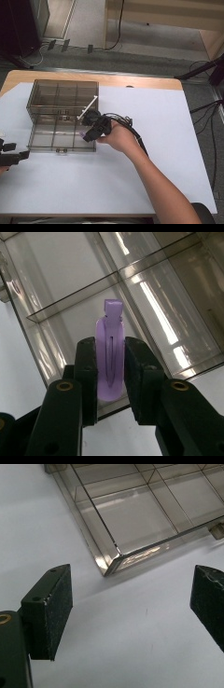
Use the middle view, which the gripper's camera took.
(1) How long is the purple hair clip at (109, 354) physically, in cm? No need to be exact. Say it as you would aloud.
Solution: Five centimetres
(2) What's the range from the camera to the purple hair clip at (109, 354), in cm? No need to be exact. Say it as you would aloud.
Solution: Nine centimetres
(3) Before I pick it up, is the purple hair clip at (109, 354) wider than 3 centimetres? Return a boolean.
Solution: False
